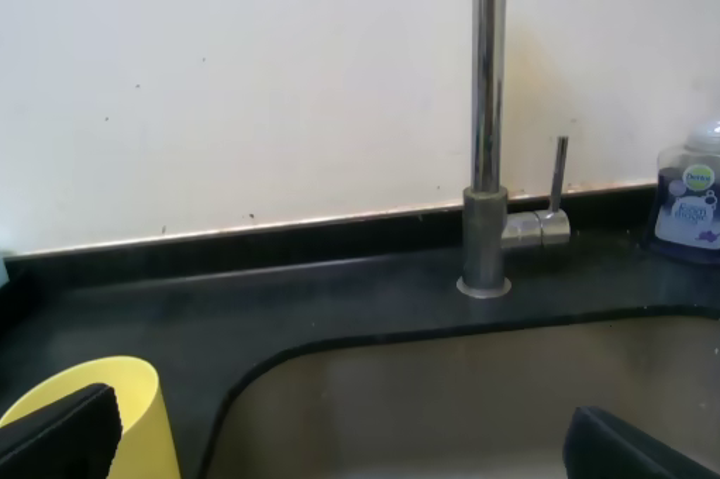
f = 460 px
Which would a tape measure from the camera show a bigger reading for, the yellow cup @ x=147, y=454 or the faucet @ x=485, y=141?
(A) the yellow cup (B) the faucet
(B) the faucet
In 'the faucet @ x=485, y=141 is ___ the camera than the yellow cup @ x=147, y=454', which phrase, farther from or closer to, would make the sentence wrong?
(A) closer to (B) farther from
(A) closer to
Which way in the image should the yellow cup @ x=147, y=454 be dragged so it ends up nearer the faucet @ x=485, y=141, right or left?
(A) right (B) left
(A) right
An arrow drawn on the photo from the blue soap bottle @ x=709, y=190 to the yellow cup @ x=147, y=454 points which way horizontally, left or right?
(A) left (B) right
(A) left
